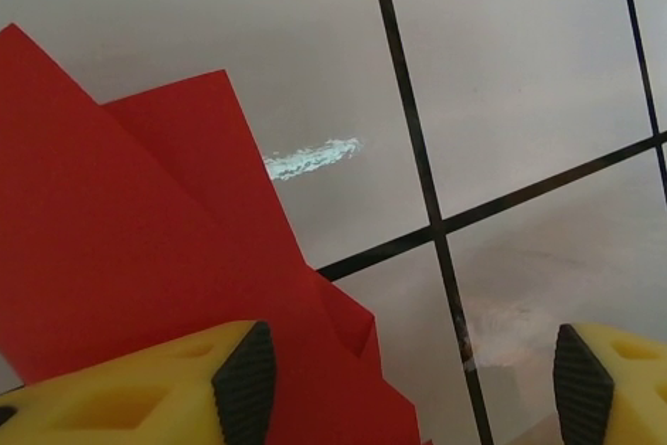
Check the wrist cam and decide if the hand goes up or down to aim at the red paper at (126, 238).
Judging by the wrist camera, the tool tip reaches alignment with the red paper at (126, 238) by moving up.

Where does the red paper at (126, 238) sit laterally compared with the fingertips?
The arm's lateral step to align the jaws with the red paper at (126, 238) is 0.051 metres left.

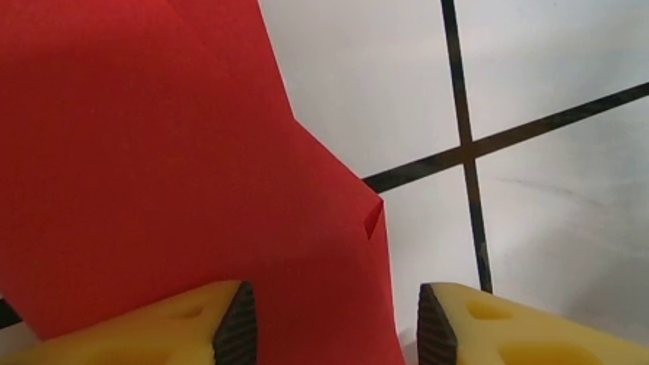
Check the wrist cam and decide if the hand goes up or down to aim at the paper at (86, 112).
Judging by the wrist camera, the tool tip reaches alignment with the paper at (86, 112) by moving up.

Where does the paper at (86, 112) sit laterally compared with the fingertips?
The arm's lateral step to align the jaws with the paper at (86, 112) is 0.034 metres left.

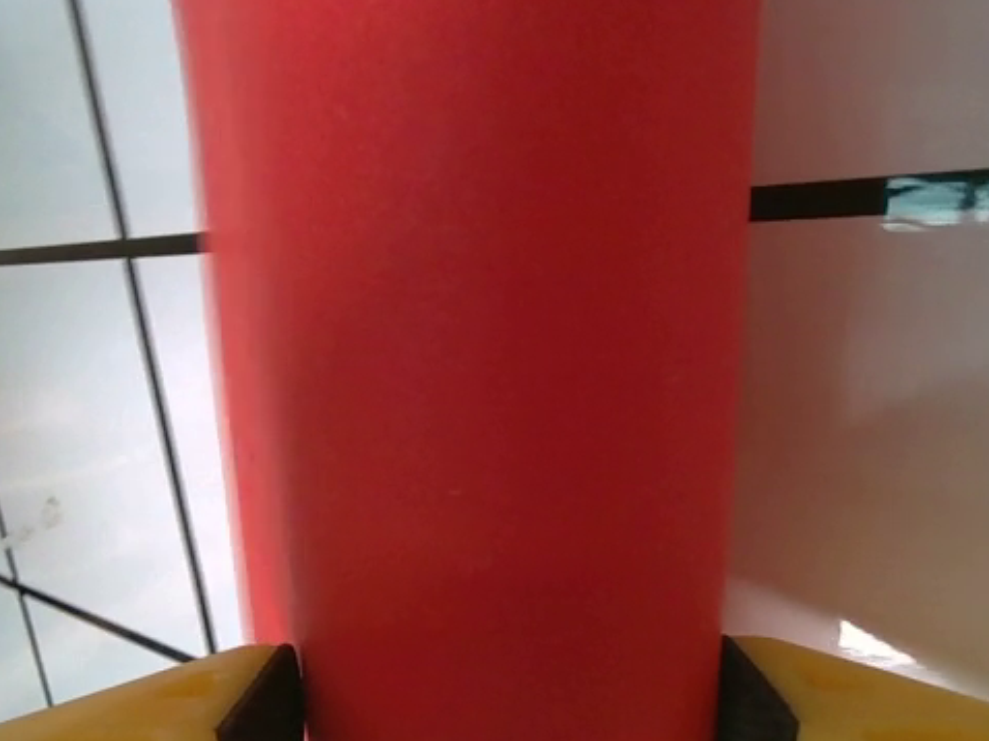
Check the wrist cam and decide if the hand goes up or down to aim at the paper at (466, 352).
Judging by the wrist camera, the tool tip reaches alignment with the paper at (466, 352) by moving up.

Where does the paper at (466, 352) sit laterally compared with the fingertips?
The arm's lateral step to align the jaws with the paper at (466, 352) is 0.004 metres left.

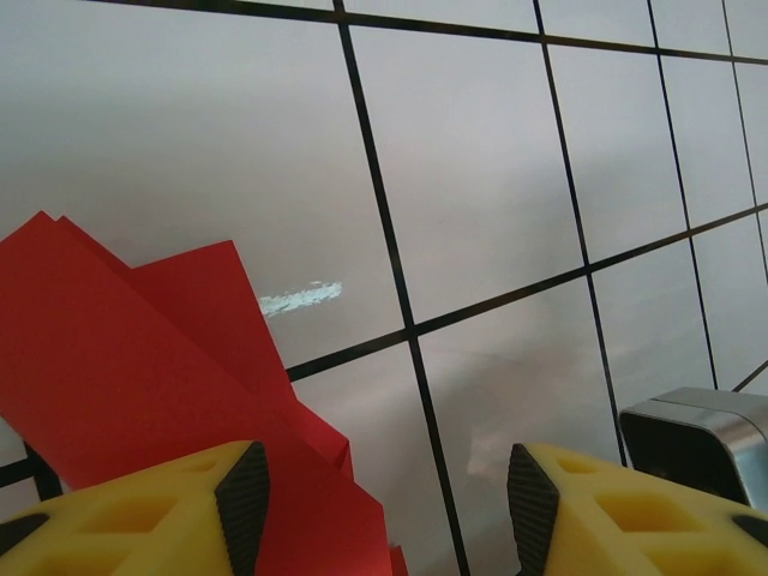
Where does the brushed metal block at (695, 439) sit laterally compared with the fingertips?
The arm's lateral step to align the jaws with the brushed metal block at (695, 439) is 0.078 metres right.

